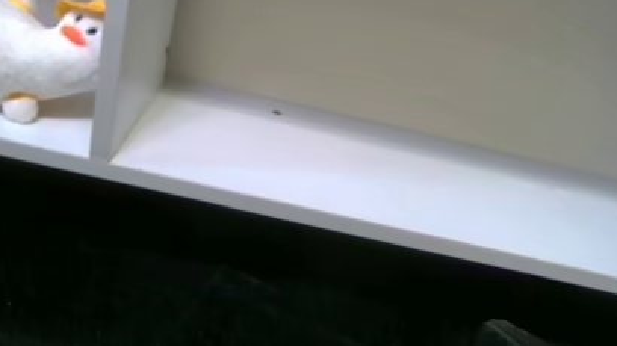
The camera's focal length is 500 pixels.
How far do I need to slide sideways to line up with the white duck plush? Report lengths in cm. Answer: 15.4 cm to the left.
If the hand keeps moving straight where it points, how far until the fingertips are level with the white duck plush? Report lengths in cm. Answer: 23.1 cm.
